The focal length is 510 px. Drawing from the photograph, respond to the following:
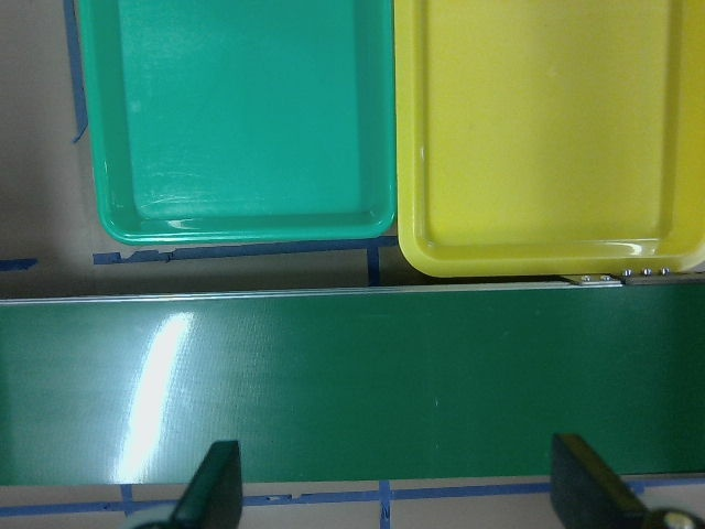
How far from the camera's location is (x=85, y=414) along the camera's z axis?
15.68 inches

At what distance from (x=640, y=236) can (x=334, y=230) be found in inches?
10.41

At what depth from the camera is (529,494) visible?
0.48 m

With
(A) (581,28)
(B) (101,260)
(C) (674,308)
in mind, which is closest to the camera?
(C) (674,308)

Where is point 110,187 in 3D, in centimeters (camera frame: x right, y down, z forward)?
(-20.3, -6.4, 42.6)

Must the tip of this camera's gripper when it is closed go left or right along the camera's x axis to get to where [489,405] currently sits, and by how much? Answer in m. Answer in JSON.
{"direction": "right", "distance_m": 0.091}

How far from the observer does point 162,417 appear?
39.7 centimetres

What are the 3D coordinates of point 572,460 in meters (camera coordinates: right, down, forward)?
(0.056, 0.050, 0.131)

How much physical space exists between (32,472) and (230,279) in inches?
8.54

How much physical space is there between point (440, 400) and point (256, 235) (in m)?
0.20

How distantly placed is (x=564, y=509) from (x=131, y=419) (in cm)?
35.2

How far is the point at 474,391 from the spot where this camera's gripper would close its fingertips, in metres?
0.25

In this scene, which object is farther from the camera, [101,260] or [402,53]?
[101,260]

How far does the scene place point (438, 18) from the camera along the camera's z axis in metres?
0.42

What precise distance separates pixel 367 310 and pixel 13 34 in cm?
38.0

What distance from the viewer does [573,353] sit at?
15.16 inches

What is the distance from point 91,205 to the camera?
0.45 meters

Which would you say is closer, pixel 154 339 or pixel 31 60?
pixel 154 339

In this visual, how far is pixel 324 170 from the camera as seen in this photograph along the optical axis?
1.439 ft

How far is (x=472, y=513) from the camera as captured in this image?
1.576 feet

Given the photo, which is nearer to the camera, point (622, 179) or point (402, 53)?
point (402, 53)

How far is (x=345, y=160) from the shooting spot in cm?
43.7

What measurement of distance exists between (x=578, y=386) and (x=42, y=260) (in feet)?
1.52

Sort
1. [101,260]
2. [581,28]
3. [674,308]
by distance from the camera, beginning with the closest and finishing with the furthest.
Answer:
[674,308], [581,28], [101,260]

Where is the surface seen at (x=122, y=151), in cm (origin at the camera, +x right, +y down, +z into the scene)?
(-19.7, -9.6, 43.4)

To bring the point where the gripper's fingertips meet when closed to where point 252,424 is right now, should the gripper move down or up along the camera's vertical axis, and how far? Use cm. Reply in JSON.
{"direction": "down", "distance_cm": 6.6}

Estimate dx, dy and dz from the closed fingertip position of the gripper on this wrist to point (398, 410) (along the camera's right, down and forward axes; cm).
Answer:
(2.1, 5.4, 23.3)
